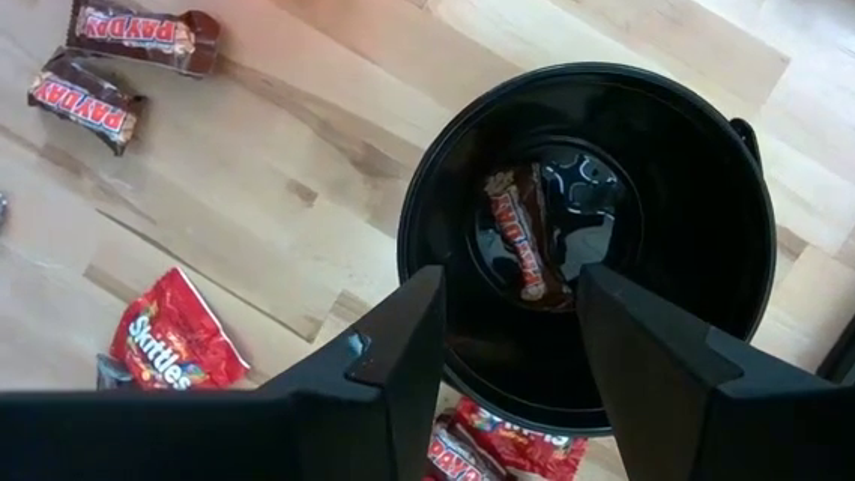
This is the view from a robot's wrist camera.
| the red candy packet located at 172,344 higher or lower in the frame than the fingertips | Lower. |
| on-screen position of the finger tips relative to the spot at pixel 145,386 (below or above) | Above. |
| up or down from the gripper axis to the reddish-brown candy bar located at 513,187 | Down. |
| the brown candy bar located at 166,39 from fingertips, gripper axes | Left 19.7 centimetres, up 4.9 centimetres, forward 20.8 centimetres. |
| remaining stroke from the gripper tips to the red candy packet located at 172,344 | 16.2 centimetres. |
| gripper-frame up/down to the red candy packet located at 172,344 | Down 13.3 centimetres. |
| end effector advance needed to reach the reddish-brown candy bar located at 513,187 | 17.2 centimetres. |
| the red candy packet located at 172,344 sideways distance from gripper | Left 20.6 centimetres. |
